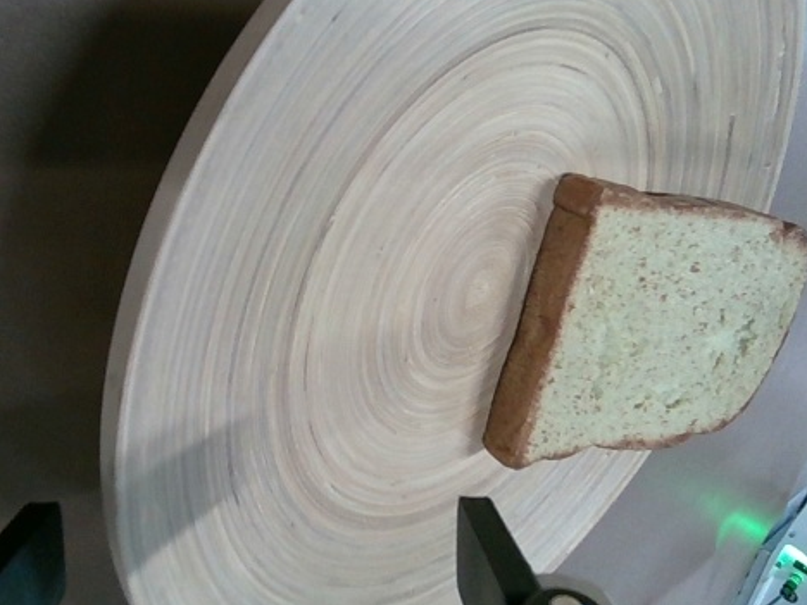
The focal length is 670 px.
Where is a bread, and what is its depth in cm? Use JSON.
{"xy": [663, 342], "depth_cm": 27.1}
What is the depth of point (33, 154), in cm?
13.7
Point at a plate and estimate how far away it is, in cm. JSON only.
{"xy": [406, 187], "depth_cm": 19.3}
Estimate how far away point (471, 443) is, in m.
0.27
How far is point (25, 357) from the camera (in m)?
0.15
